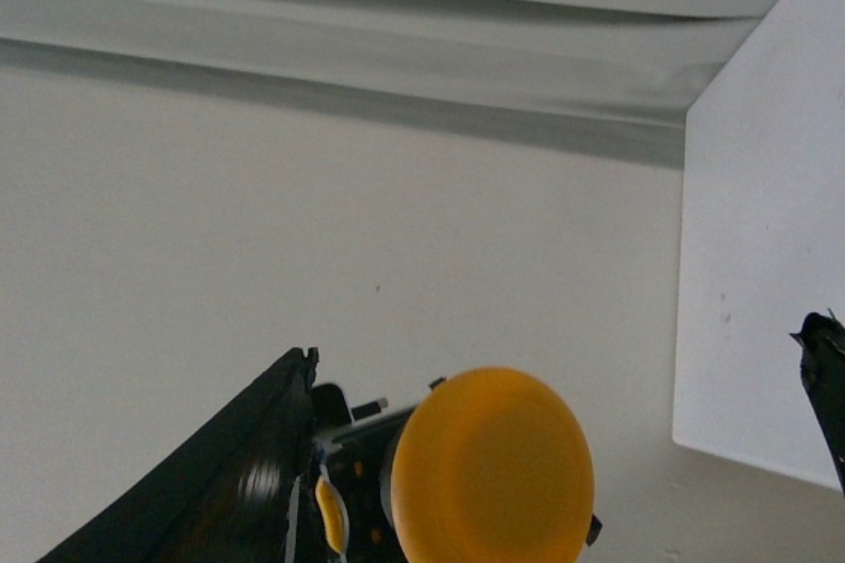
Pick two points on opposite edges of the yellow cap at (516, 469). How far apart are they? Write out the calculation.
Physical size: about 3.3 cm
Endpoints: (393, 469), (590, 469)
Apparent size = 590 - 393 = 197 px
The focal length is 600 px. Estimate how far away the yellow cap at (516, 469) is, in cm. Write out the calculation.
Distance = focal length * physical size / apparent size = 600 * 3.3 / 197 = 10.1 cm
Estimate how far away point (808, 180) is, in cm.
54.4
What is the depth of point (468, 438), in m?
0.10
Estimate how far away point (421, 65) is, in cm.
80.4
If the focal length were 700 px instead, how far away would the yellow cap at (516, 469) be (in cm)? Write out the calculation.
Distance = focal length * physical size / apparent size = 700 * 3.3 / 197 = 11.7 cm
